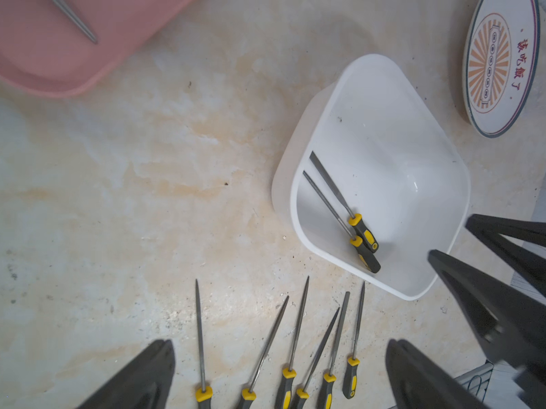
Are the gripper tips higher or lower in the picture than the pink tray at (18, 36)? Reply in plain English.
The gripper tips are lower in the picture.
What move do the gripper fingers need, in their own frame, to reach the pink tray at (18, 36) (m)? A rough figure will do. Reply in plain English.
The fingertips will meet the pink tray after a gripper-frame move of 0.15 m to the left, 0.11 m up and 0.11 m forward.
